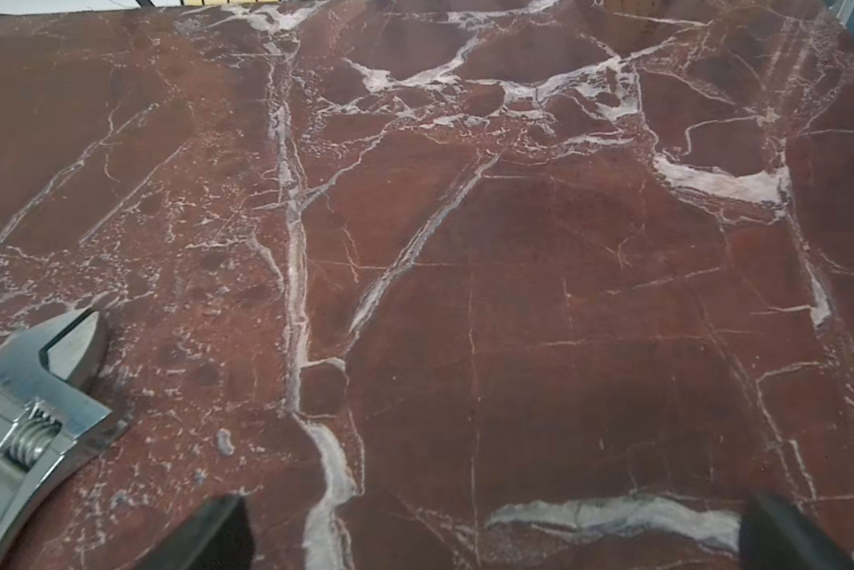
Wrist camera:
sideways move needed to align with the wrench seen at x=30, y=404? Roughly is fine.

Left: 16 centimetres

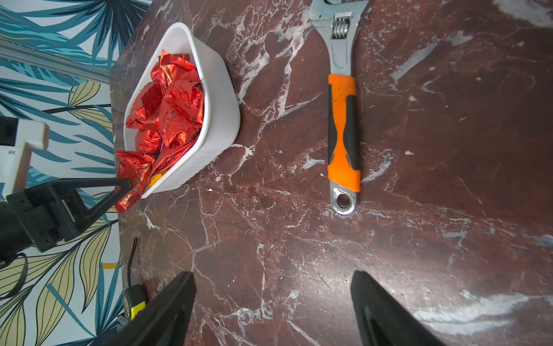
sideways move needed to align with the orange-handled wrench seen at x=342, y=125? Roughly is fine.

Right: 6 centimetres

